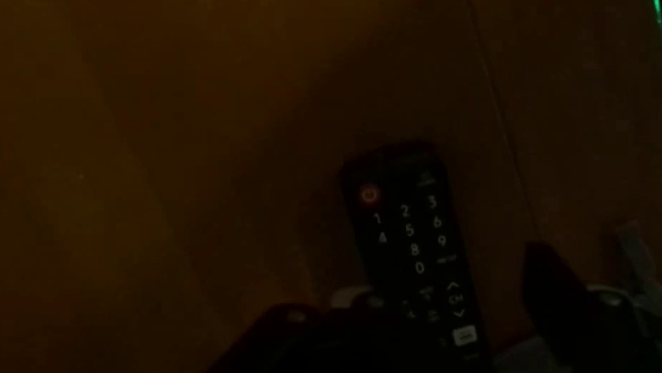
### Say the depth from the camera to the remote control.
20.8 centimetres

